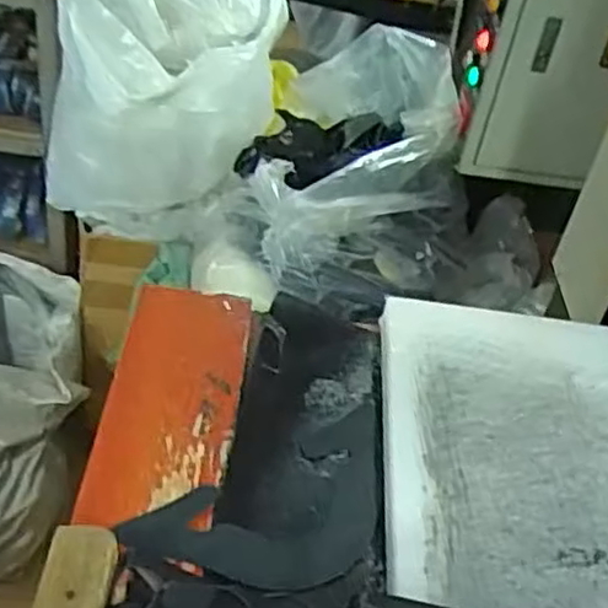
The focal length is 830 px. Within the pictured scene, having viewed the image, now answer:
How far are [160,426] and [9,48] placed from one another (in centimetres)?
102.9

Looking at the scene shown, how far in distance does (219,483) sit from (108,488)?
0.274ft

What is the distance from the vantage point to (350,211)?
119.9 centimetres

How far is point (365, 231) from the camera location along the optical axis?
4.102 ft

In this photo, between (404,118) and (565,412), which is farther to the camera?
(404,118)

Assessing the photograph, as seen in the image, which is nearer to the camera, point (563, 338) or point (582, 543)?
point (582, 543)

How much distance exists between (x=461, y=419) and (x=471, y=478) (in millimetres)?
63

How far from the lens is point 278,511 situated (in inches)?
26.08

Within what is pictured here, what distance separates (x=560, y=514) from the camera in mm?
665

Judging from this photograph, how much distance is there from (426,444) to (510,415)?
0.09 meters

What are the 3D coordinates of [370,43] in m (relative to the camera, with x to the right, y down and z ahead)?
(0.108, -0.424, 1.337)

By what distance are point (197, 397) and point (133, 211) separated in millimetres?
768

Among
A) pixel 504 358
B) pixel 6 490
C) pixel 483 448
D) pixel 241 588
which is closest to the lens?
pixel 241 588

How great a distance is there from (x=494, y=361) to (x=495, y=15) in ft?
2.19

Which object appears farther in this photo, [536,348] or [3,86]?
[3,86]

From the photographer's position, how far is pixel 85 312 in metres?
1.53

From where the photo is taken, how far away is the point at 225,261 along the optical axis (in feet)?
4.24

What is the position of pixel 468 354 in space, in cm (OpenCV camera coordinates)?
(15.7, 4.8, 78.5)

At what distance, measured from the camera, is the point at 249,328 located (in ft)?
2.52

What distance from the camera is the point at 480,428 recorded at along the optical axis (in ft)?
2.36

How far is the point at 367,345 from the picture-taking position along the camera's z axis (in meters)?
0.81

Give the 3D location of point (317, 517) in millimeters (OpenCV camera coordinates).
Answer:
(11, 173, 670)

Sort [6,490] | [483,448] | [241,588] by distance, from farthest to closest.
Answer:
1. [6,490]
2. [483,448]
3. [241,588]
